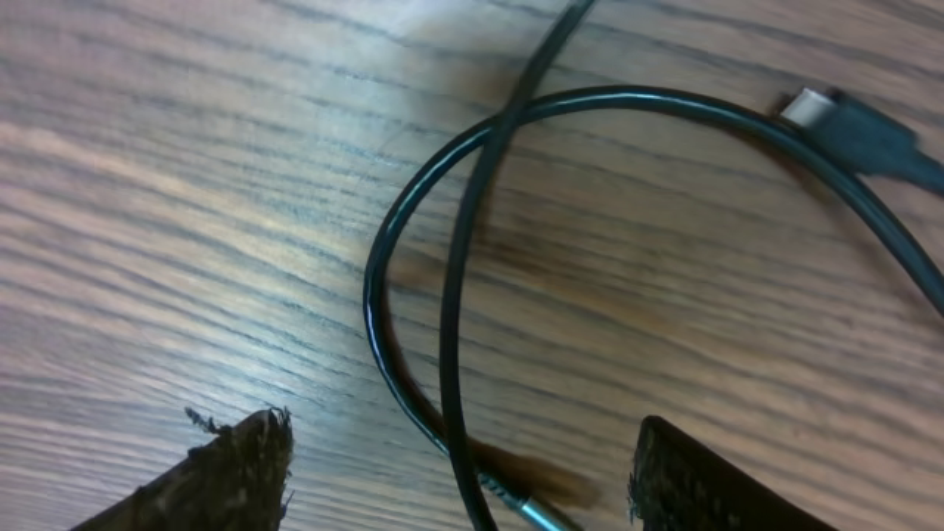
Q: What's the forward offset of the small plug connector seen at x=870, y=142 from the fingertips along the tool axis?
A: 4.0 cm
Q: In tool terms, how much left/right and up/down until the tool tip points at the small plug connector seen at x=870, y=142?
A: 9.3 cm to the right, 5.1 cm up
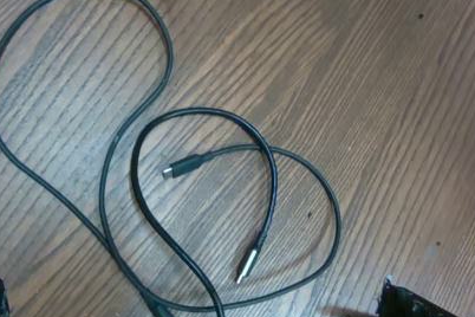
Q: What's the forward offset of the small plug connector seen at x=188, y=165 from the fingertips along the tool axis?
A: 18.8 cm
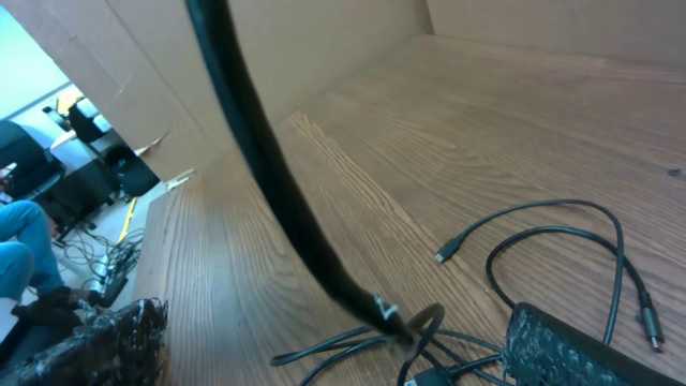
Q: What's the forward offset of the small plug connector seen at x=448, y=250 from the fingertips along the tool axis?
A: 23.6 cm
